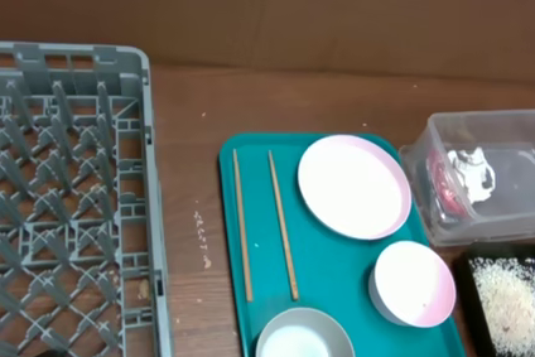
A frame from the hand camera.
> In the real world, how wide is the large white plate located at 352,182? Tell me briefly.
The estimated width of the large white plate located at 352,182 is 0.184 meters.
